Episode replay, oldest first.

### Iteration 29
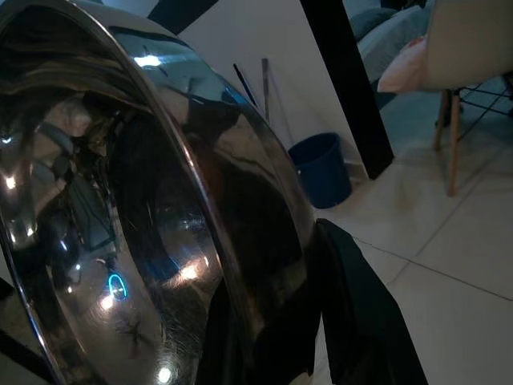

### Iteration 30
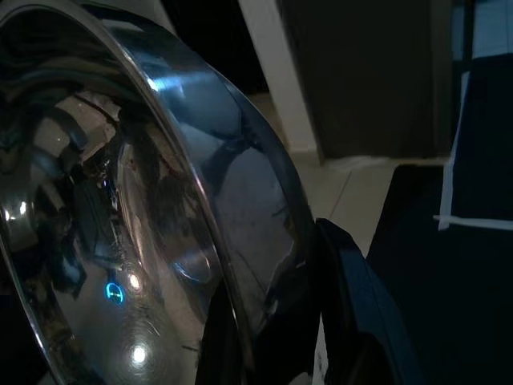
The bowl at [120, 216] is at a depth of six inches.
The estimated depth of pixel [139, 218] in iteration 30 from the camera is six inches.
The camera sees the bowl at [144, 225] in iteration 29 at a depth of seven inches.
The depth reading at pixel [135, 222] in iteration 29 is seven inches.
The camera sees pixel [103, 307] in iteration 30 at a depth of seven inches.
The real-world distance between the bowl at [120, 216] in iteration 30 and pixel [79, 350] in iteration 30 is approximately three inches.
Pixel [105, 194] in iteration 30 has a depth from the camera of six inches.
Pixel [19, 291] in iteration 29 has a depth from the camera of seven inches.
